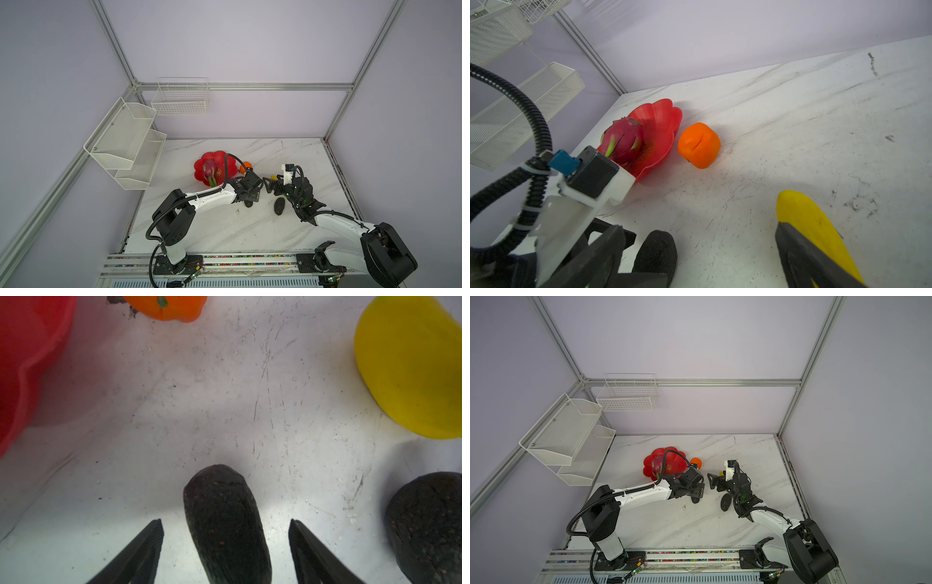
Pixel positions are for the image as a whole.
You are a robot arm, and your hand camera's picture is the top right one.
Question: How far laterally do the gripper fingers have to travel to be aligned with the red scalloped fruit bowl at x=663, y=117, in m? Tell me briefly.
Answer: Approximately 0.091 meters left.

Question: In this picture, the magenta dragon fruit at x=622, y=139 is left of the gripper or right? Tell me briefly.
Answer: Left, I think.

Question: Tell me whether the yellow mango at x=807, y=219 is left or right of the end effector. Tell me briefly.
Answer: The yellow mango at x=807, y=219? right.

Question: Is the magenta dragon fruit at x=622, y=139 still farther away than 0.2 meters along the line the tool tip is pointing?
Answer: yep

